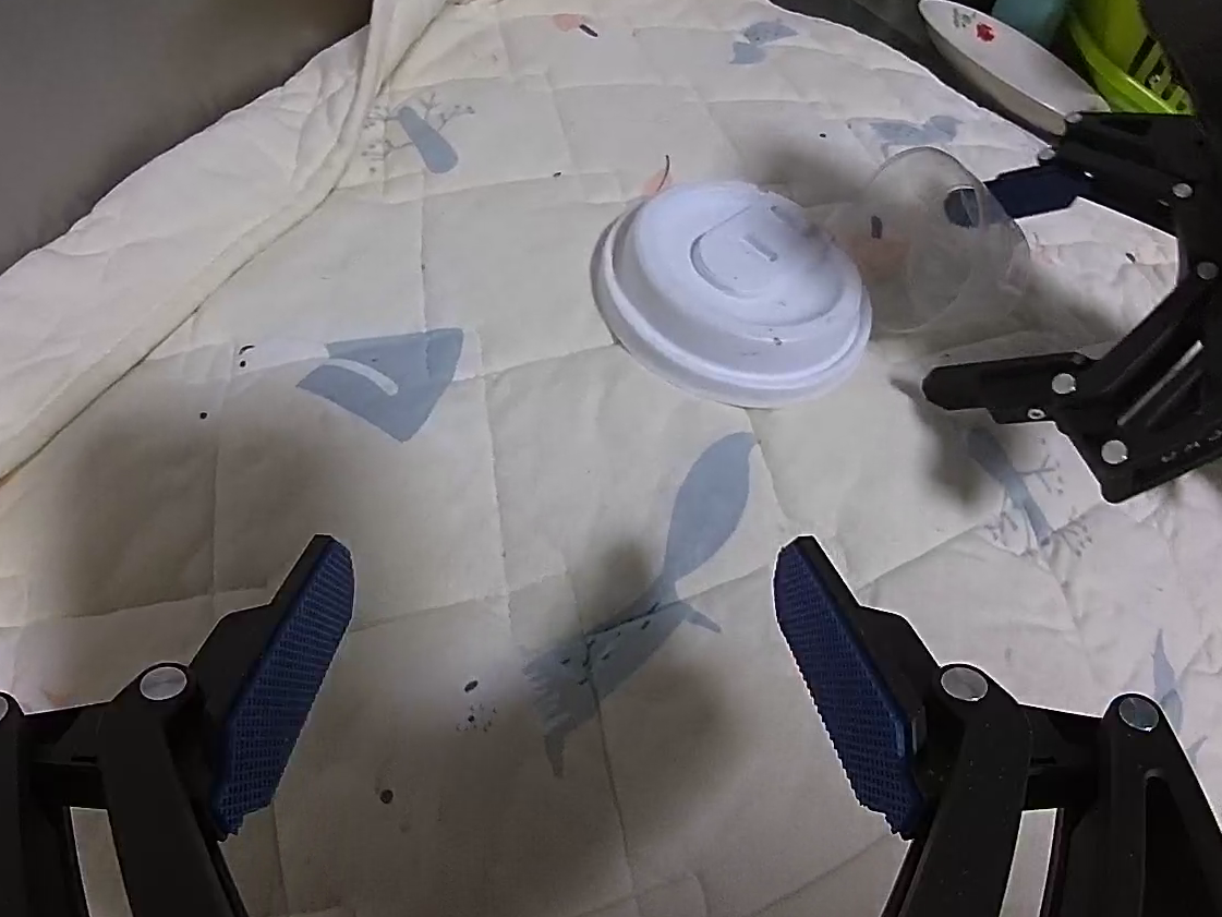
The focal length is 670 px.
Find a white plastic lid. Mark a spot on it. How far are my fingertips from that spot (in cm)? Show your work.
Where the fingertips would meet: pixel (562, 545), depth ≈ 13.1 cm
White plastic lid: pixel (735, 299), depth ≈ 19.5 cm
Forward = object depth − fingertip depth = 19.5 − 13.1 = 6.4 cm
Right of the fingertips ≈ 5.1 cm
Down from the fingertips ≈ -5.6 cm
Distance = √(forward² + right² + down²) = √(6.4² + 5.1² + (-5.6)²) = 9.9 cm
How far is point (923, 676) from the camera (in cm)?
7.2
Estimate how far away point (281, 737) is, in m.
0.077
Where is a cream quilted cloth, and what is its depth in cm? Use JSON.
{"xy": [451, 277], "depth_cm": 21.1}
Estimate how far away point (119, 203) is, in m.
0.192
